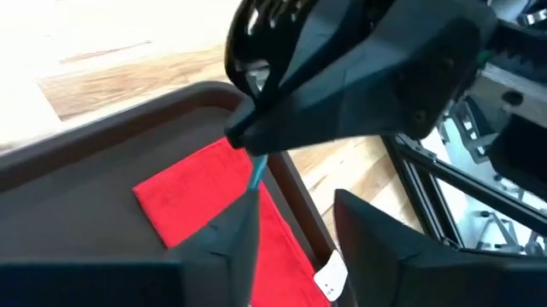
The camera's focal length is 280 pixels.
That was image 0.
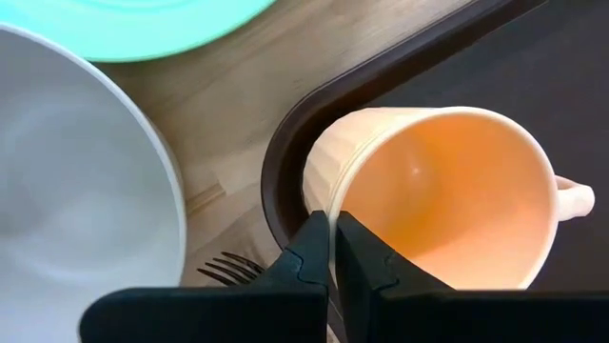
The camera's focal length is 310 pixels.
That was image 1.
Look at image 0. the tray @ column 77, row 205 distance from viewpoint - 0.218 m.
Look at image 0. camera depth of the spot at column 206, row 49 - 0.305 m.
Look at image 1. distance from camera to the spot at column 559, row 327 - 0.036 m.
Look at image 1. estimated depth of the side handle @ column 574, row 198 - 0.123 m.
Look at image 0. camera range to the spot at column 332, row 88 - 0.085 m.
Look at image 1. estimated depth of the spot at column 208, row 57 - 0.180 m.
